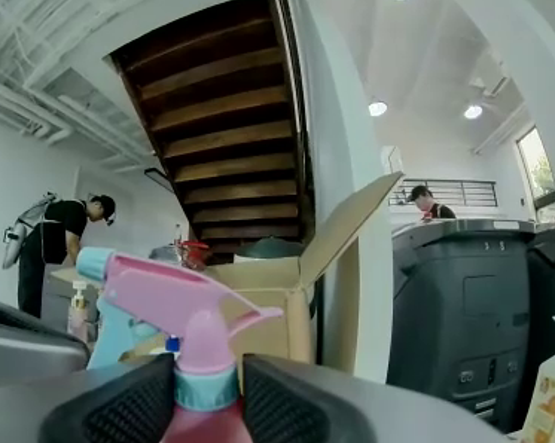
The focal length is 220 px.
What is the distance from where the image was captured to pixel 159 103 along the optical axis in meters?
1.492

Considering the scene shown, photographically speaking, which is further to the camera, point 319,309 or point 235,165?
point 235,165

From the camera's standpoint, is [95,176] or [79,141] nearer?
[79,141]

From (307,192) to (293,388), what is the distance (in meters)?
2.398

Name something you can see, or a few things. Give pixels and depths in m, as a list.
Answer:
- teal collar [204, 390]: 0.077 m

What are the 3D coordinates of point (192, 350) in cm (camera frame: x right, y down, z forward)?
(-3.3, 5.4, 7.9)

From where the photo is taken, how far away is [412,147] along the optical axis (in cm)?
504.9

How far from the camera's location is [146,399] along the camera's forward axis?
5.9 cm

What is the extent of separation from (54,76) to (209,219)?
1953mm

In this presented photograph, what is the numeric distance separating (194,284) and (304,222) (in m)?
2.288

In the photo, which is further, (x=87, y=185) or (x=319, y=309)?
(x=87, y=185)

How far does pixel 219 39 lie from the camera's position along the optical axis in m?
1.225

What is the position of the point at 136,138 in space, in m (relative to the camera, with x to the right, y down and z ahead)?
(-1.541, -0.984, 2.137)

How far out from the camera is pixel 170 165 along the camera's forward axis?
6.132ft

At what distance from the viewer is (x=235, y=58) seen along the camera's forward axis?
136.9 centimetres

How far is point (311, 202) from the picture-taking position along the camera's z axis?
8.082 feet

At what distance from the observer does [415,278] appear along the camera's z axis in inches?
28.49

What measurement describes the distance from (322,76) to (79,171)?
2.637m
